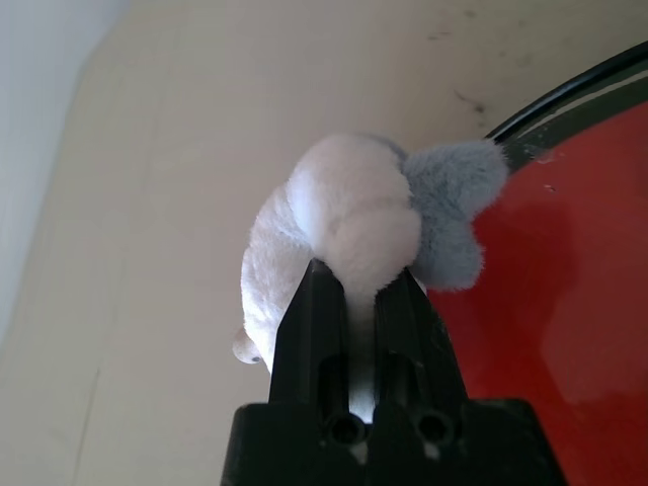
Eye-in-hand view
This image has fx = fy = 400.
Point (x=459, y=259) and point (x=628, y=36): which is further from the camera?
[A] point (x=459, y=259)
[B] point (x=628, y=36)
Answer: B
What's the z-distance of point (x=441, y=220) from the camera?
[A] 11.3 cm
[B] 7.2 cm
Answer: A
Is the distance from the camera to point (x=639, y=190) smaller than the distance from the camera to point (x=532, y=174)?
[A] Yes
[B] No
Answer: A
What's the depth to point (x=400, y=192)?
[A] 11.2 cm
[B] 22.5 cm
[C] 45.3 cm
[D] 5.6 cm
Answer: A
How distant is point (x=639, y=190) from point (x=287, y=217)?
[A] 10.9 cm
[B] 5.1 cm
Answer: A
